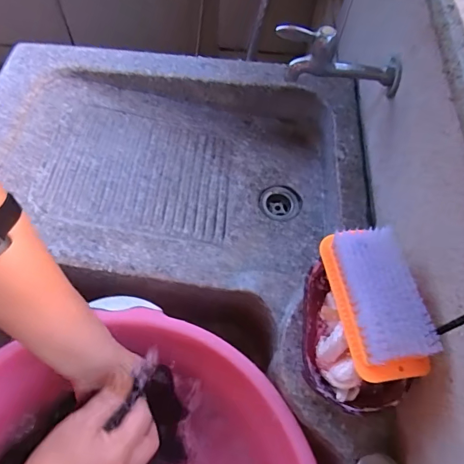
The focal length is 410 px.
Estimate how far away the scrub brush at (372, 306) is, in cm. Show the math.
Opposite edges: (357, 229), (405, 378)
True size across the line of sight ≈ 13.8 cm
Apparent size = √((405 - 357)² + (378 - 229)²) = 157 px
Distance from the camera = focal length · true size / apparent size = 410 · 13.8 / 157 = 36.0 cm
